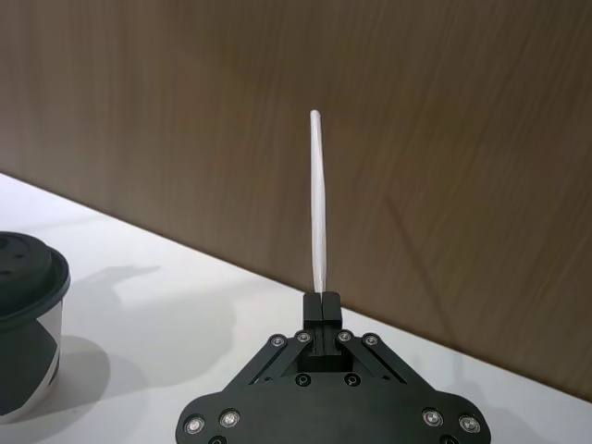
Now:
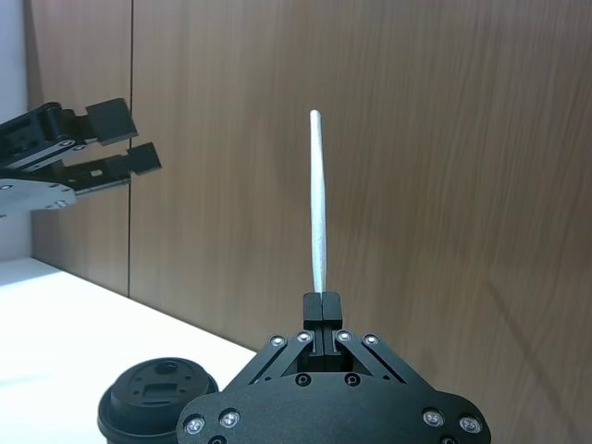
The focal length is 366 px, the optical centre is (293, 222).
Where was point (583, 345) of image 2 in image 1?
[489, 212]
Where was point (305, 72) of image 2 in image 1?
out of view
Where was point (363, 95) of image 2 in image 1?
out of view
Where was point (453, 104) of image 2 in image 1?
out of view
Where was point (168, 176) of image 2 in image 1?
out of view
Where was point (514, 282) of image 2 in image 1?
[438, 144]
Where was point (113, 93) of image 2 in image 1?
out of view
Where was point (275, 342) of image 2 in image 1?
on the gripper
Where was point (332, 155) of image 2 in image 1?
out of view
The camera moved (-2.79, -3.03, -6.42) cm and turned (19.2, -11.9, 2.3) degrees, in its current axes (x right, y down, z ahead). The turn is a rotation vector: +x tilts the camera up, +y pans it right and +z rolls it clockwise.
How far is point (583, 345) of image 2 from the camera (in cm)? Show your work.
Match in image 1: (489, 212)
Lens distortion: small
Corrected for the turn = (489, 212) rotated by (-19.2, 11.9, -2.3) degrees = (617, 336)
Shift in x = 617 - 583 = 34 px
Pixels from centre = 617 - 293 = 324 px
Depth = (focal length * move right - pixels from centre * move ahead) / shift = (366 * (-2.79) - 324 * (-6.42)) / 34 = (-1021.14 - (-2080.08)) / 34 = 1058.94 / 34 = 31.1 cm
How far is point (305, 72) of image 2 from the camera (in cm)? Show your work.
Match in image 1: out of view, so can't triangulate
Estimated depth: about 43.3 cm
